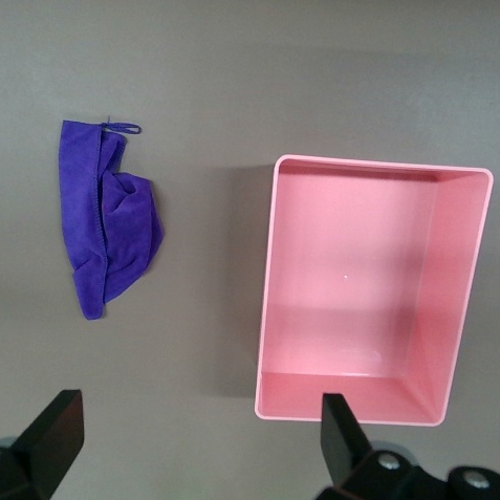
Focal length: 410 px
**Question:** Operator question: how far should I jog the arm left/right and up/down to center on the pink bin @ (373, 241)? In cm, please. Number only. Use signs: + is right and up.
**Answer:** (20.5, 3.0)

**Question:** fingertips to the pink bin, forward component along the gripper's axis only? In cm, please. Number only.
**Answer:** 38.9

